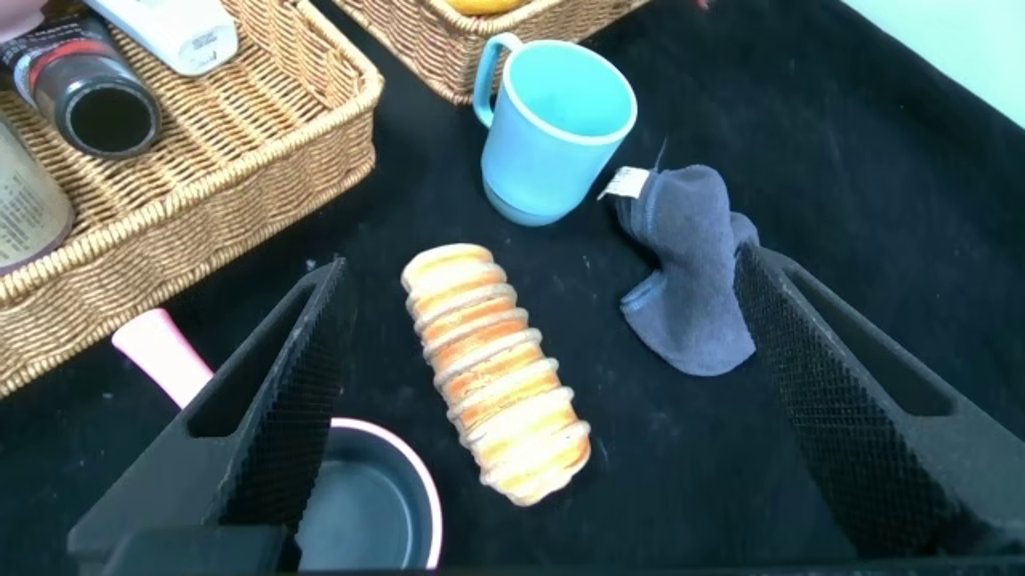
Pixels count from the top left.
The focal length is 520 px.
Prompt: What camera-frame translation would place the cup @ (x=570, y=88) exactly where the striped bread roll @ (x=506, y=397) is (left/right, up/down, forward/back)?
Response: 41 millimeters to the left, 179 millimeters down, 64 millimeters back.

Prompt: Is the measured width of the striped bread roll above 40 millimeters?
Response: Yes.

